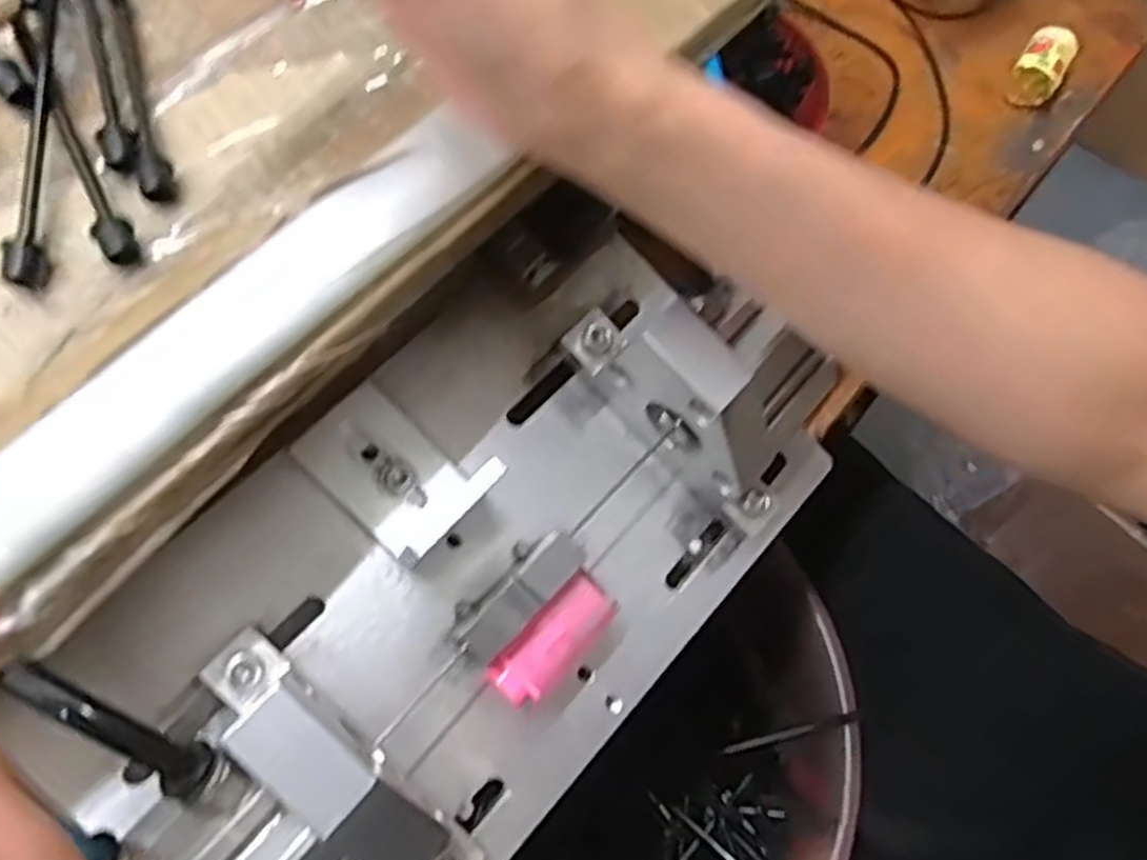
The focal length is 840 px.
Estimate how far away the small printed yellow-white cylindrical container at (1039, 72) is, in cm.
46.0
